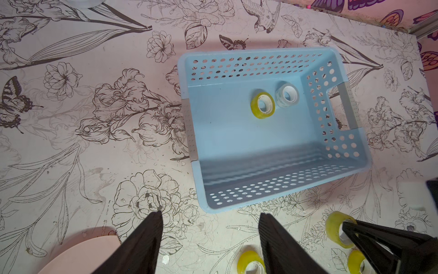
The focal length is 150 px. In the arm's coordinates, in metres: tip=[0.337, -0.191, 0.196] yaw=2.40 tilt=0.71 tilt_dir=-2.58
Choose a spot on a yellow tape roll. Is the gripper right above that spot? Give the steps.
Yellow tape roll: pixel (262, 105)
Going straight down, the gripper lands at: (188, 188)
Gap right in the image ≈ 0.145 m
Gap up in the image ≈ 0.152 m
Image right, in the arm's axes = (cos(yaw), sin(yaw)) = (cos(2.40), sin(2.40)) = (-0.737, 0.675)
Image up, in the arm's axes = (-sin(yaw), cos(yaw)) = (-0.675, -0.737)
Move = gap right · image right + gap up · image up = 0.145 · (-0.737, 0.675) + 0.152 · (-0.675, -0.737) = (-0.209, -0.014) m
Goal = tip + move = (0.337, -0.191) + (-0.209, -0.014) = (0.128, -0.205) m
Length of the move = √((-0.209)² + (-0.014)²) = 0.209 m
Lined up (within 0.02 m)? 0.209 ≥ 0.02, so no
